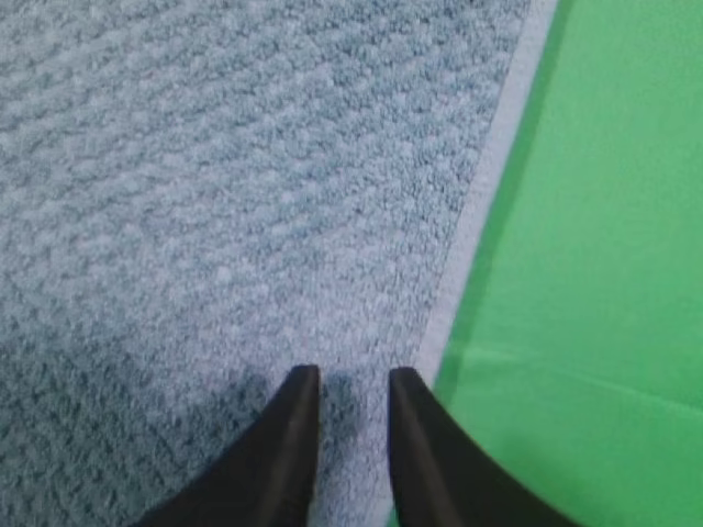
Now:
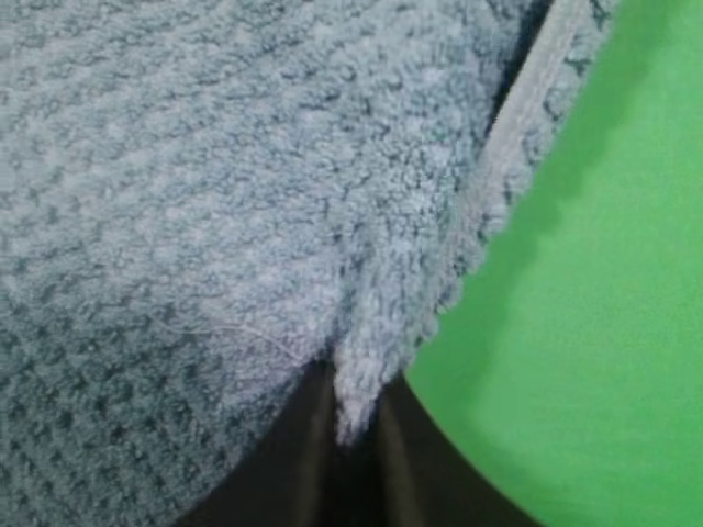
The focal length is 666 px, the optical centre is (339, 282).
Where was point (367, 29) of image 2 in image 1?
out of view
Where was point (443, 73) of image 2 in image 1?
out of view
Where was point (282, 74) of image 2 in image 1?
out of view
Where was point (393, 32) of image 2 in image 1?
out of view
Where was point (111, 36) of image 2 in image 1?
out of view
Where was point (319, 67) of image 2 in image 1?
out of view
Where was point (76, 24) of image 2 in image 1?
out of view
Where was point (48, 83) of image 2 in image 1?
out of view
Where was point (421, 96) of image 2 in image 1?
out of view
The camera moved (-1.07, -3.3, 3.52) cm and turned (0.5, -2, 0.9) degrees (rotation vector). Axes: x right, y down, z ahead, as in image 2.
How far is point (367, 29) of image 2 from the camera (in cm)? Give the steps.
In image 1: out of view, so can't triangulate
Depth ≈ 14.1 cm
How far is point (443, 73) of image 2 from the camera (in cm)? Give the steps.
In image 1: out of view, so can't triangulate
Depth ≈ 13.9 cm
